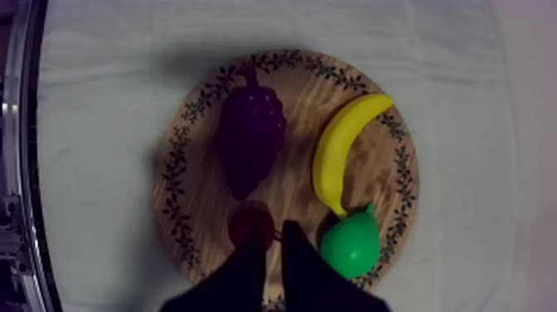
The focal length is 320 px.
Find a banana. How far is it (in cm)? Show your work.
Location: (362, 109)
Endpoints: (322, 202), (366, 95)
Size in the image = sqrt((366 - 322)^2 + (202 - 95)^2) = 116 px
Actual size ≈ 13.2 cm
Depth = focal length * actual size / size in the image = 320 * 13.2 / 116 = 36.4 cm
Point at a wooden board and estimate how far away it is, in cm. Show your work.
Location: (316, 82)
Endpoints: (166, 129), (312, 190)
Size in the image = sqrt((312 - 166)^2 + (190 - 129)^2) = 158 px
Actual size ≈ 17.7 cm
Depth = focal length * actual size / size in the image = 320 * 17.7 / 158 = 35.8 cm
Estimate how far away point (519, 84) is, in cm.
46.2
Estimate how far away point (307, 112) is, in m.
0.374
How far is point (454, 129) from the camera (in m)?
0.431
